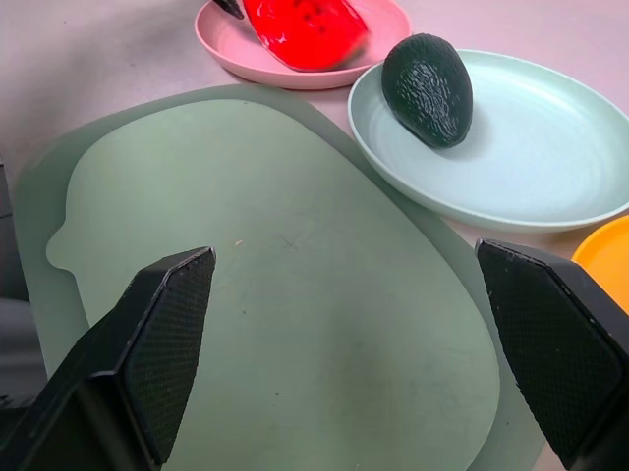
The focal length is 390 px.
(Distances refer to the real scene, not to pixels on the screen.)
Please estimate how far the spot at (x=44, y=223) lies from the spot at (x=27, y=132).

10.1 cm

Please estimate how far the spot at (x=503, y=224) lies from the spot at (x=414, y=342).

8.5 cm

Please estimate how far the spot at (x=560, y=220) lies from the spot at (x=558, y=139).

8.9 cm

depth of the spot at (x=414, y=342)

Estimated at 18.3 cm.

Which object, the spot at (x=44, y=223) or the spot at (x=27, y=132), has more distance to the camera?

The farther one is the spot at (x=27, y=132).

